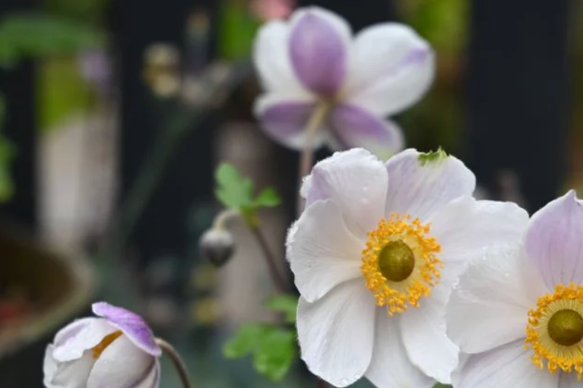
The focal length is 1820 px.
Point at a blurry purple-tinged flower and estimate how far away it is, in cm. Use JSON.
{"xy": [337, 81], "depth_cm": 59.9}
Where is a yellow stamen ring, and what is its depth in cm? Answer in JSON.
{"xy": [400, 263], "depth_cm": 47.9}
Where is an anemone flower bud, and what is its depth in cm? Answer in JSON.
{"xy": [106, 365], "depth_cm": 47.0}
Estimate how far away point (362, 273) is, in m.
0.485
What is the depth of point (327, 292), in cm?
48.0
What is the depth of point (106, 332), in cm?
47.2
